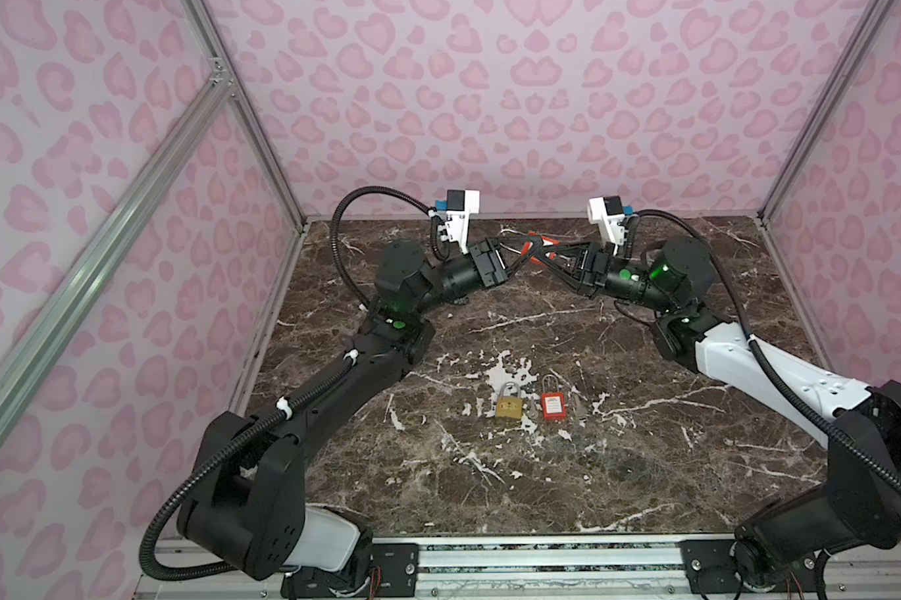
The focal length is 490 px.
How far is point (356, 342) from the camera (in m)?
0.588
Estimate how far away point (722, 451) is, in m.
0.866
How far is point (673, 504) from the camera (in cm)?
80.7
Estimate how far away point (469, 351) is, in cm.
99.1
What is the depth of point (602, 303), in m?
1.067
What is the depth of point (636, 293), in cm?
66.6
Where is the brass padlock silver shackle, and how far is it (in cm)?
(509, 406), 90.2 cm
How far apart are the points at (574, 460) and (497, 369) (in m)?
0.221
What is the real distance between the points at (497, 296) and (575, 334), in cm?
19.0
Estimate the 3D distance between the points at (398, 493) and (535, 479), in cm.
23.1
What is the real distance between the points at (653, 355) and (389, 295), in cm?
60.6
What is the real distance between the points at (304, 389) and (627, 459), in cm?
58.7
